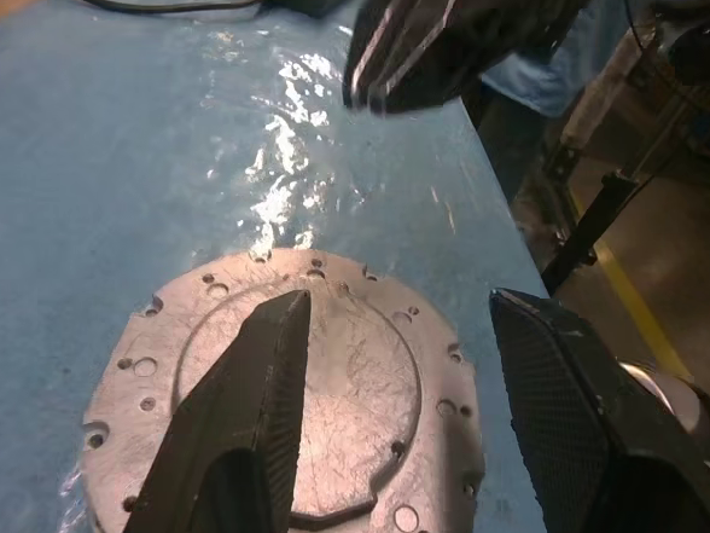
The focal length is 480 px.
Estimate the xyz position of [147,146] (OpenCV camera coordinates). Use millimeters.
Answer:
(-104, -60, 235)

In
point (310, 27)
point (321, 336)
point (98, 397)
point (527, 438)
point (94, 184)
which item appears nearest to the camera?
point (527, 438)

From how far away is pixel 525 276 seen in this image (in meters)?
0.234

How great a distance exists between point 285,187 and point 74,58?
166 millimetres

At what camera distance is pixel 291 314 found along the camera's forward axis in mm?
89

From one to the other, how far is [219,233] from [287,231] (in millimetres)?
31

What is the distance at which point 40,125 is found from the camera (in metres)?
0.227

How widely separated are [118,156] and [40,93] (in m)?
0.071

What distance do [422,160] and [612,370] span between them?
0.240 m

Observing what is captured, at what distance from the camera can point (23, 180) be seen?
198 millimetres

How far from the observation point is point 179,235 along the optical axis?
0.650ft

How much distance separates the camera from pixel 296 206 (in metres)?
0.232

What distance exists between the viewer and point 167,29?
1.119 feet

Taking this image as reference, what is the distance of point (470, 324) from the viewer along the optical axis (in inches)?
7.87

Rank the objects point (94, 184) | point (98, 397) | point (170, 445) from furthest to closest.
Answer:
1. point (94, 184)
2. point (98, 397)
3. point (170, 445)

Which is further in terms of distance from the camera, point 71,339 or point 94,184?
point 94,184

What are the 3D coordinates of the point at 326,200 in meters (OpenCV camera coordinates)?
(-0.014, -0.034, 0.241)

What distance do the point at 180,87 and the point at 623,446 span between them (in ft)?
0.971

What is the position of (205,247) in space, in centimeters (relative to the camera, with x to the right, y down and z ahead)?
(-6.2, -0.8, 19.7)

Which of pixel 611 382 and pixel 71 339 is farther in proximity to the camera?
pixel 71 339

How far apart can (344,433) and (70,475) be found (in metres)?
0.078

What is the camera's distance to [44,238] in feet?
0.587

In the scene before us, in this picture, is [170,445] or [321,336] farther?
[321,336]
